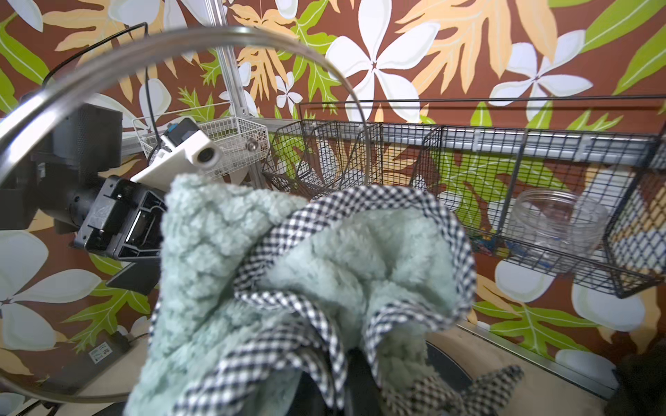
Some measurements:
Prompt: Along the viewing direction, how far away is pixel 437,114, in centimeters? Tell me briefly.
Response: Pixel 437,114 appears at a camera distance of 40.7 centimeters.

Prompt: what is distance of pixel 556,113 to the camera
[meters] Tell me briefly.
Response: The z-distance from the camera to pixel 556,113 is 0.314 meters.

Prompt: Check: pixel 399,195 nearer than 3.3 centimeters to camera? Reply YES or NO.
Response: NO.

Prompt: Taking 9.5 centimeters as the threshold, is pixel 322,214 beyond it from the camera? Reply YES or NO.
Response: NO.

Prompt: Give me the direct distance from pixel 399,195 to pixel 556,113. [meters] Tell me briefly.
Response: The segment joining pixel 399,195 and pixel 556,113 has a length of 0.383 meters.

